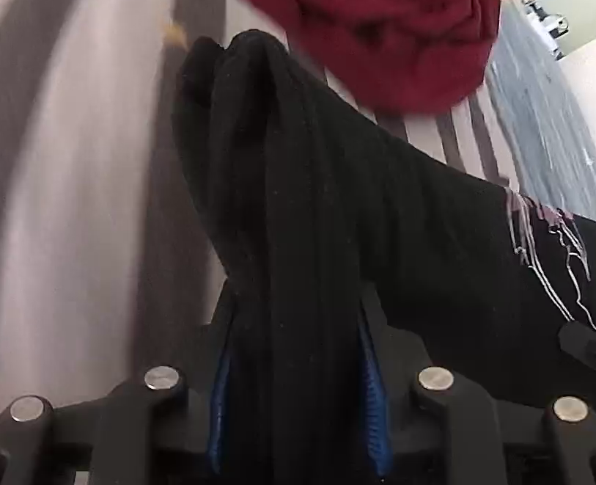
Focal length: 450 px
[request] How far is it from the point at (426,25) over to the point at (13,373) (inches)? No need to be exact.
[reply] 17in
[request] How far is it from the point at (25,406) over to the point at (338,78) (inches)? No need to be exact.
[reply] 13in
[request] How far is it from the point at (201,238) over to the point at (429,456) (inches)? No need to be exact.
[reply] 7in
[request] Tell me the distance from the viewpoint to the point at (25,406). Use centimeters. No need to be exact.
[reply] 7cm
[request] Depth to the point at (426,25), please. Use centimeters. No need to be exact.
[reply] 40cm
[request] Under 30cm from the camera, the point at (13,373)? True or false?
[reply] true
